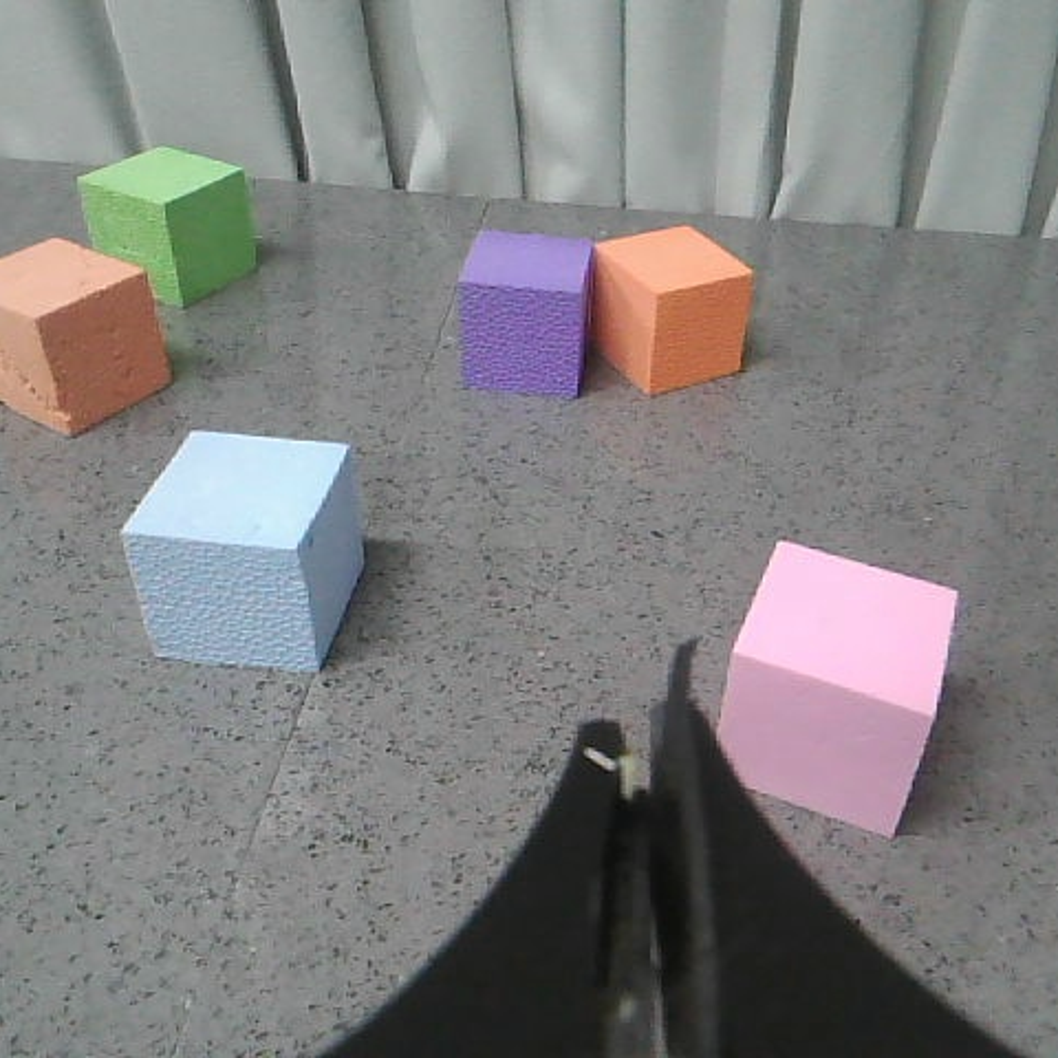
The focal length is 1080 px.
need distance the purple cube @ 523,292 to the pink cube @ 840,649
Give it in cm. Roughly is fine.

26

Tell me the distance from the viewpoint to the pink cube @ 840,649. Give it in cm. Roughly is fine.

33

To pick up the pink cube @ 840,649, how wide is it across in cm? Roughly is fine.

6

